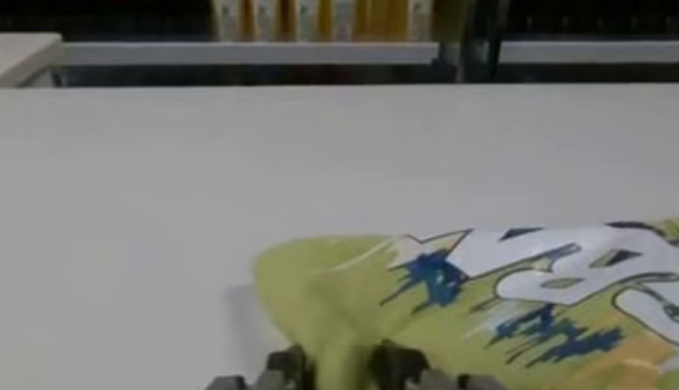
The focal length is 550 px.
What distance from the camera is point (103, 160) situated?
40.9 cm

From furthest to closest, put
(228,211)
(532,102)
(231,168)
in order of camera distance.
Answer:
(532,102)
(231,168)
(228,211)

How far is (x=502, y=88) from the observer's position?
54.4 cm

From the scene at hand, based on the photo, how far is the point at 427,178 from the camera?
39.0 centimetres

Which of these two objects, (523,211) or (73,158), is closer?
(523,211)

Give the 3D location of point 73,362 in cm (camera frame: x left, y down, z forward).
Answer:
(12.1, 7.6, 23.8)

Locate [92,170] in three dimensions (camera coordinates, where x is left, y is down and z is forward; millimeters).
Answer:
(182, -18, 395)

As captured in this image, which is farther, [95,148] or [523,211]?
[95,148]

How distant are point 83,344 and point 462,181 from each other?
0.851 feet

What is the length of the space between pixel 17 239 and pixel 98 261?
0.204 ft

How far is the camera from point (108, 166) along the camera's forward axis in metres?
0.401

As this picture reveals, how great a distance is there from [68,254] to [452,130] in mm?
304

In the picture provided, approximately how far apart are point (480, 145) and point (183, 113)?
10.09 inches

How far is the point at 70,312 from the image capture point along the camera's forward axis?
266 millimetres

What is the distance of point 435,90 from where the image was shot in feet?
1.773

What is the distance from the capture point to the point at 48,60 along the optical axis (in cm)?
72.4

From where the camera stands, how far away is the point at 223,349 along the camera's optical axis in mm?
247

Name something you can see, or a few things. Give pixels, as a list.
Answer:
- T-shirt [576,321]
